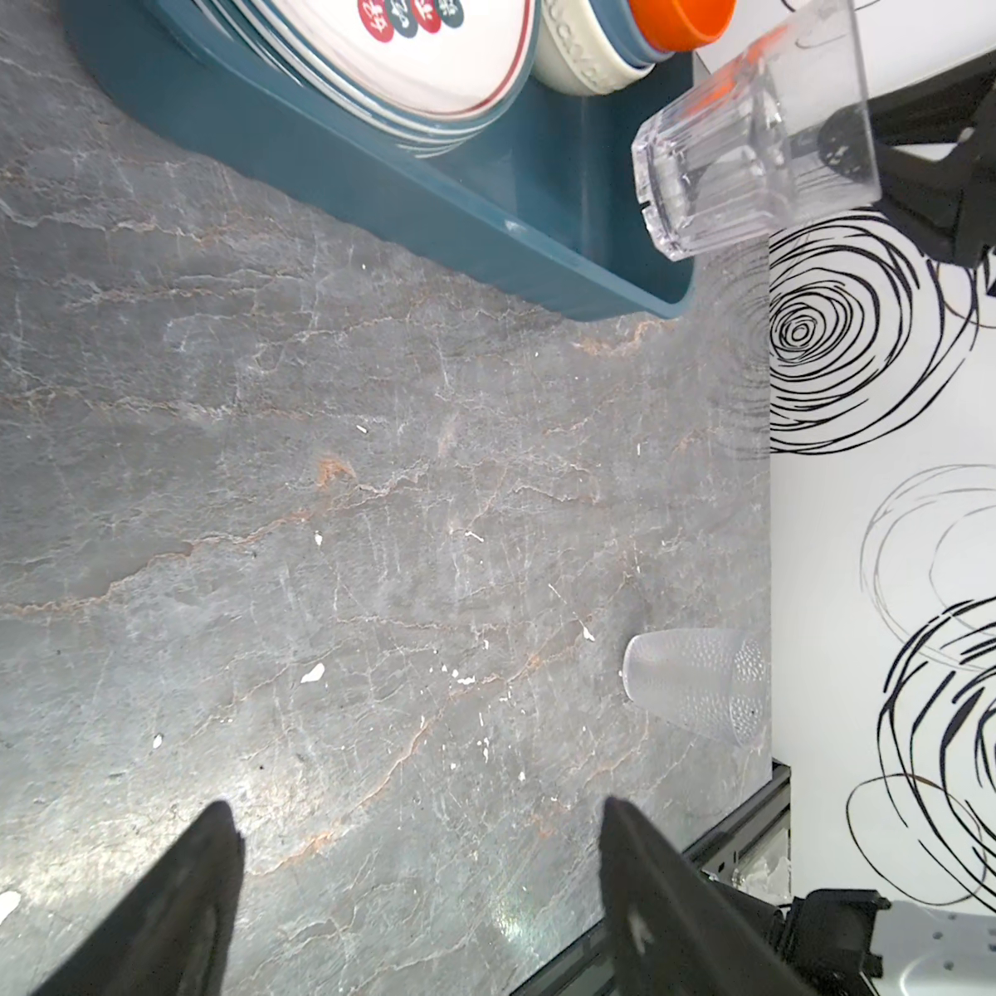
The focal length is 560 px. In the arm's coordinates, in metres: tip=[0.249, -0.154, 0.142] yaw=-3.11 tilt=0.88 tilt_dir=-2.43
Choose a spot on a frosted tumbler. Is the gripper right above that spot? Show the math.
Frosted tumbler: at (752, 157)
Spot straight below the gripper: (146, 677)
Gap right in the picture ≈ 0.204 m
Gap up in the picture ≈ 0.201 m
Picture right, in the arm's axes = (cos(yaw), sin(yaw)) = (cos(-3.11), sin(-3.11)) = (-1.000, -0.032)
Picture up, in the arm's axes = (-sin(yaw), cos(yaw)) = (0.032, -1.000)
Move = gap right × picture right + gap up × picture up = 0.204 × (-1.000, -0.032) + 0.201 × (0.032, -1.000) = (-0.198, -0.208) m
Goal = tip + move = (0.249, -0.154) + (-0.198, -0.208) = (0.051, -0.362) m
Length of the move = √((-0.198)² + (-0.208)²) = 0.287 m
Lined up (within 0.02 m)? 0.287 ≥ 0.02, so no
